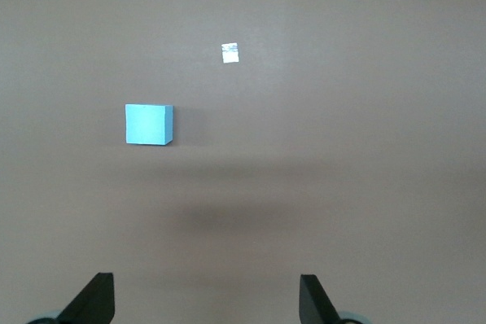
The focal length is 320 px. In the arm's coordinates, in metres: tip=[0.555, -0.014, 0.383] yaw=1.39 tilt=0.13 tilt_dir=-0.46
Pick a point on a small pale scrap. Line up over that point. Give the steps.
Small pale scrap: at (229, 53)
Where the gripper would land: (230, 149)
Gap right in the picture ≈ 0.002 m
Gap up in the picture ≈ 0.159 m
Picture right, in the arm's axes = (cos(yaw), sin(yaw)) = (cos(1.39), sin(1.39)) = (0.180, 0.984)
Picture up, in the arm's axes = (-sin(yaw), cos(yaw)) = (-0.984, 0.180)
Move = gap right × picture right + gap up × picture up = 0.002 × (0.180, 0.984) + 0.159 × (-0.984, 0.180) = (-0.156, 0.031) m
Target = tip + move = (0.555, -0.014) + (-0.156, 0.031) = (0.399, 0.017) m
Distance to move = √((-0.156)² + 0.031²) = 0.159 m
Lined up to begin with (within 0.02 m)? 0.159 ≥ 0.02, so no
